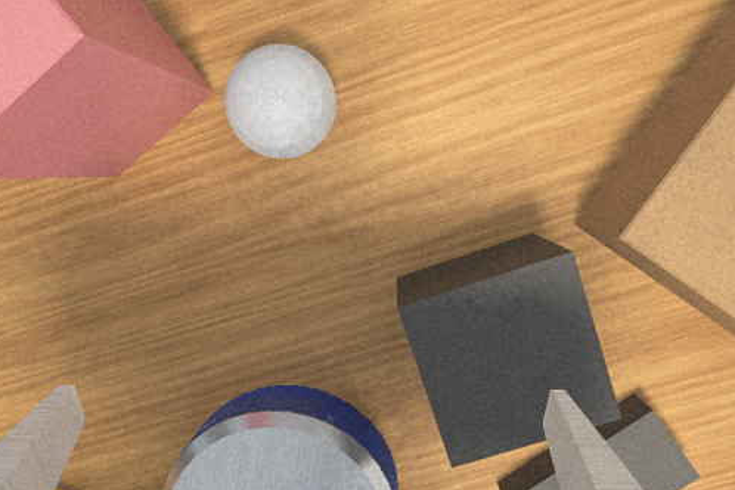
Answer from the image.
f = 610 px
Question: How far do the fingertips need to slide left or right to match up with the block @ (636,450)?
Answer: right by 10.8 centimeters

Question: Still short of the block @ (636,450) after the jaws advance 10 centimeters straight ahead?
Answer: no

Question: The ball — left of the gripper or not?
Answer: yes

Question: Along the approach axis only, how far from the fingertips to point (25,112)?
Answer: around 4.1 centimeters

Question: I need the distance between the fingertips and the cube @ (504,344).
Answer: around 6.9 centimeters

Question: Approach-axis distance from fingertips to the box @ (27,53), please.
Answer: around 3.8 centimeters

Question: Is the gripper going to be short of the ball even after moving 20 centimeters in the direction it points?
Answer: no

